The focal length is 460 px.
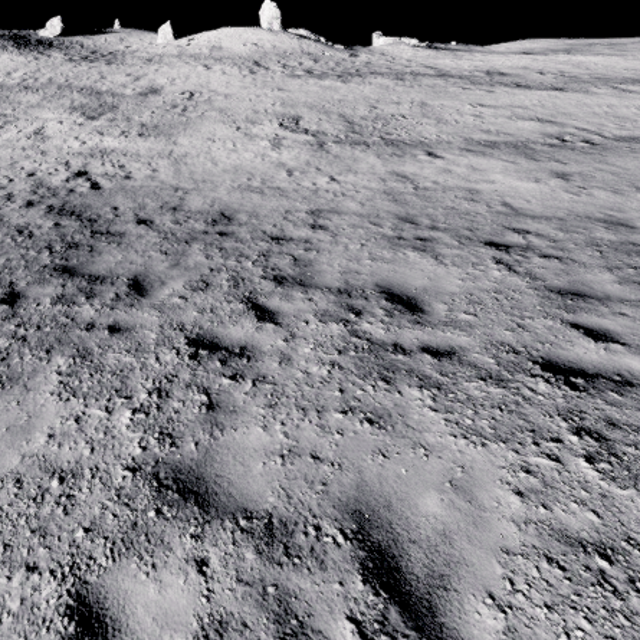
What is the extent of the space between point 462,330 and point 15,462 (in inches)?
196

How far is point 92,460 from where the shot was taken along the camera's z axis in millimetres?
4033

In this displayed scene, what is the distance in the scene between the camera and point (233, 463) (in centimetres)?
399

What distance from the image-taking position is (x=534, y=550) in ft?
10.8

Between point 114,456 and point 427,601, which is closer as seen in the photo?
point 427,601

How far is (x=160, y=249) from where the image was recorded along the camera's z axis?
883 centimetres

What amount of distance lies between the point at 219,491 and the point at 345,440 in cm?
118

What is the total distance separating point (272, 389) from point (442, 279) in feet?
12.0

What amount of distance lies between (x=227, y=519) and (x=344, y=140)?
56.8 feet

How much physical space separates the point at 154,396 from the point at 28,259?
5.60 m

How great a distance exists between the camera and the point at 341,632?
9.37 ft

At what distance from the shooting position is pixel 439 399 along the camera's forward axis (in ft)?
15.4

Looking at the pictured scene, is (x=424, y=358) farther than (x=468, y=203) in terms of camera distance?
No

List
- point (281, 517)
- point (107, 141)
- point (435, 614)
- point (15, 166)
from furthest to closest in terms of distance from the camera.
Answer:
point (107, 141) → point (15, 166) → point (281, 517) → point (435, 614)

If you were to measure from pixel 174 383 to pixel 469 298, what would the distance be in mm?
4191

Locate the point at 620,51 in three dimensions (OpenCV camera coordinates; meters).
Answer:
(25.97, -23.40, 39.97)

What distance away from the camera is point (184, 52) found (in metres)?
45.1

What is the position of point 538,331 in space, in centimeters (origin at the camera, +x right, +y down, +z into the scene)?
(267, 13, 580)

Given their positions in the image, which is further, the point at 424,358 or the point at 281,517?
the point at 424,358

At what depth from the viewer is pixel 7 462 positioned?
4.03 meters

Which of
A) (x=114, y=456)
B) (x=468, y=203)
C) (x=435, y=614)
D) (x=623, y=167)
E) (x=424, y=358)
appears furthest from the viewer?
(x=623, y=167)

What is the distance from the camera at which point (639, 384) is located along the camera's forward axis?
483 cm

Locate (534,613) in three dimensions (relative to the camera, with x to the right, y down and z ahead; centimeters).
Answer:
(128, 176, 293)
